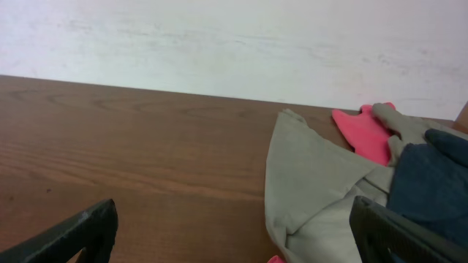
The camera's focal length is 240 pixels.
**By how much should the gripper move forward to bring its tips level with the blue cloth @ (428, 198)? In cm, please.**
16.7 centimetres or so.

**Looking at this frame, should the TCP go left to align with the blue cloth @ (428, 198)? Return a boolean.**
False

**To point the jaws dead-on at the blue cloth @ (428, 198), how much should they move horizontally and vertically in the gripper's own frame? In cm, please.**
Move 24.9 centimetres right and 13.2 centimetres down.

